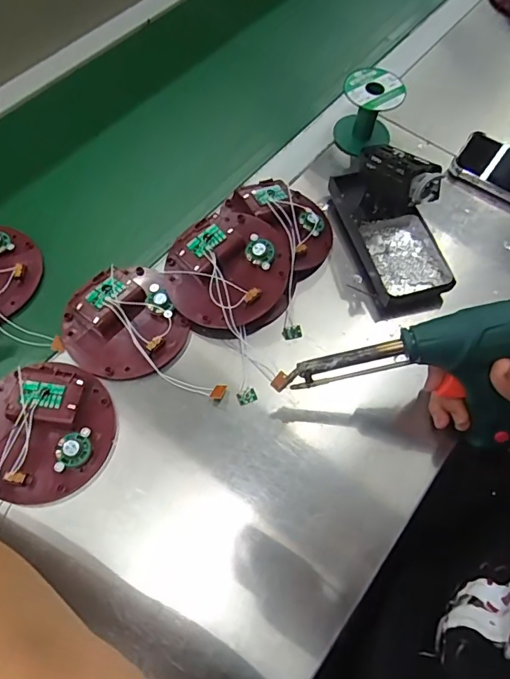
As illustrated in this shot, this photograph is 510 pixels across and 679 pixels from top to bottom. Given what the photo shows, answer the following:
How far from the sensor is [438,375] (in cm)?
39.0

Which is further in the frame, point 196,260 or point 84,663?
point 196,260

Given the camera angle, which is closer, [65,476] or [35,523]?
[65,476]

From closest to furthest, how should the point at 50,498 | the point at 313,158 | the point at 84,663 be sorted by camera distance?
the point at 84,663, the point at 50,498, the point at 313,158

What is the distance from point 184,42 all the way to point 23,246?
1.388ft

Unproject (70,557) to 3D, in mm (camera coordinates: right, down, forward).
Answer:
(-176, 208, 455)

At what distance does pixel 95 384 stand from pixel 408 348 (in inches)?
10.73

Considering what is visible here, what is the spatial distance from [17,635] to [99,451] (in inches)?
7.75

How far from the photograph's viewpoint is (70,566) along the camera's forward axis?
44.8 centimetres

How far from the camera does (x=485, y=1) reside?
0.745 metres

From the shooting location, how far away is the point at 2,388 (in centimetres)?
43.1

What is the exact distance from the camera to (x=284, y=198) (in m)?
0.507

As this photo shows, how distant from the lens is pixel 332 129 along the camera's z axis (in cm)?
60.1

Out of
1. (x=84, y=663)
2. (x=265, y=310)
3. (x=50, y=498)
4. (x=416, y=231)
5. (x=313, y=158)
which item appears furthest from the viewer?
(x=313, y=158)

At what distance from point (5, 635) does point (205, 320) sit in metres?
0.292

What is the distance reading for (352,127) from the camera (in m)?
0.604

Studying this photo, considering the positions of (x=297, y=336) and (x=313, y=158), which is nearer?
(x=297, y=336)

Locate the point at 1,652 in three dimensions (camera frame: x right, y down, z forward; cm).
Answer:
(-11.2, 13.8, 21.0)

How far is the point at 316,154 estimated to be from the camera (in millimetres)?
585

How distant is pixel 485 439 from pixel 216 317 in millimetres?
266

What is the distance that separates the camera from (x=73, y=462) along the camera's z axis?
0.400 meters

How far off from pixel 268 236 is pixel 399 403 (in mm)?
219

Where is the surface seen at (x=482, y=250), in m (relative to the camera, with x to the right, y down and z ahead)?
(0.251, -0.098, 0.526)
